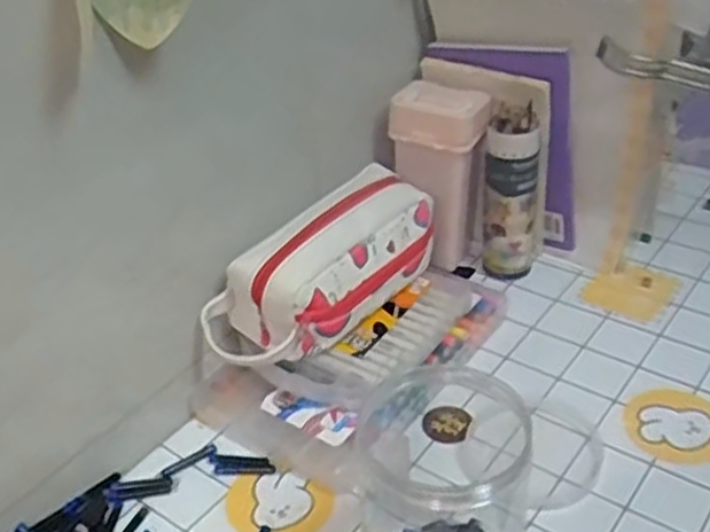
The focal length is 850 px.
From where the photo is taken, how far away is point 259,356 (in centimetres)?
67.3

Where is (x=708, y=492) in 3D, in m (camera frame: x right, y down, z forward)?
(0.256, 0.164, 0.623)

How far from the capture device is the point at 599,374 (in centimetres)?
73.4

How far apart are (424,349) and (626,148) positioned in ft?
0.92

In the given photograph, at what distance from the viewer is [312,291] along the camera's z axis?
648 millimetres

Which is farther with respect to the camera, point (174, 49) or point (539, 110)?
point (539, 110)

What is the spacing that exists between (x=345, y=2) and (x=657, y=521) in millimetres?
478

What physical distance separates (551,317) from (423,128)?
0.21 meters

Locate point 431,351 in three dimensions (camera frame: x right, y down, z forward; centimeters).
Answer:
(6.5, 7.2, 71.9)

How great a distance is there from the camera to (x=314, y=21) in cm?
70.7

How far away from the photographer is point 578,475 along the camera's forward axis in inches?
25.21

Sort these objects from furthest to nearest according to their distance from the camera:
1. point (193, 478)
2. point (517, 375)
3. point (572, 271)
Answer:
point (572, 271) > point (517, 375) > point (193, 478)

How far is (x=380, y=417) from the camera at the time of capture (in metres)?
0.67

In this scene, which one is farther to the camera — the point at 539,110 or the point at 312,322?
the point at 539,110

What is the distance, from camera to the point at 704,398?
2.317 ft

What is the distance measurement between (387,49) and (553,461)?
0.41 metres

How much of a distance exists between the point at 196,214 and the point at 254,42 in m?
0.14

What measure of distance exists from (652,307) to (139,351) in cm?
47.3

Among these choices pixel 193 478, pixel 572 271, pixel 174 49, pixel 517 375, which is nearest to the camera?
pixel 174 49

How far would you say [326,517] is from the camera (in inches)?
24.06

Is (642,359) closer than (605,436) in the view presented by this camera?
No

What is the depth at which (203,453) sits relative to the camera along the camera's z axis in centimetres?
67.2

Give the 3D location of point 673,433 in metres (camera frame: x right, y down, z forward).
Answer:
(0.251, 0.132, 0.676)
